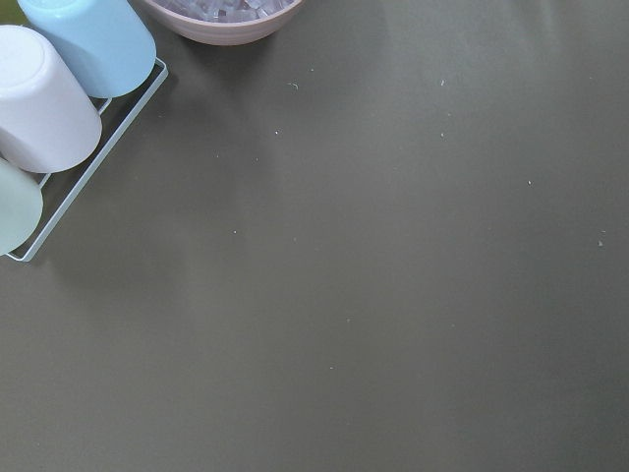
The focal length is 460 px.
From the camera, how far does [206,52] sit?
18.41 inches

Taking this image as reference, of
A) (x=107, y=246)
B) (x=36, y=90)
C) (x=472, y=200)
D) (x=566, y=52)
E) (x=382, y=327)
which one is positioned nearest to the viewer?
(x=36, y=90)

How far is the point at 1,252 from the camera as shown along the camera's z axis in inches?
12.96

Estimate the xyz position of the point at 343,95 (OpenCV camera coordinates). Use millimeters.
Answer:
(30, -152, 487)

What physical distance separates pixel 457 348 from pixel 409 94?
0.906 ft

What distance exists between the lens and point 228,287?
0.444 metres

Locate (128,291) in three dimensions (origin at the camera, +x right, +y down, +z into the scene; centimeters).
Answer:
(-17.5, 4.9, 42.8)

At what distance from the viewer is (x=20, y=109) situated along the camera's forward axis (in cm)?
28.8

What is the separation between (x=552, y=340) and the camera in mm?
494

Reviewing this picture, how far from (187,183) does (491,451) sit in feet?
1.350

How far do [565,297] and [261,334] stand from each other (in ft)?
1.096

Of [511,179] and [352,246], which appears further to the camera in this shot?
[511,179]

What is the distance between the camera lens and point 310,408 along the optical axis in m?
0.443

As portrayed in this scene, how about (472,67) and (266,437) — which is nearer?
(266,437)

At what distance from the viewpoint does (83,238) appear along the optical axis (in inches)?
16.82

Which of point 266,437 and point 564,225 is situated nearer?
point 266,437

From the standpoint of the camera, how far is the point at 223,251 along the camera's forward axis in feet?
1.467

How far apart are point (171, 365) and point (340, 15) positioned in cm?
40.2

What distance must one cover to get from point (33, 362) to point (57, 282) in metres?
0.073

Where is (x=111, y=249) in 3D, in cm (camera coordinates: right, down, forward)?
(-19.1, 1.0, 43.0)

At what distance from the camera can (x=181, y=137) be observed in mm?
453

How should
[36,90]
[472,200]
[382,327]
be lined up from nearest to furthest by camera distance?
[36,90], [382,327], [472,200]

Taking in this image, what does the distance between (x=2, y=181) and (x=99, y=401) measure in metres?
0.215
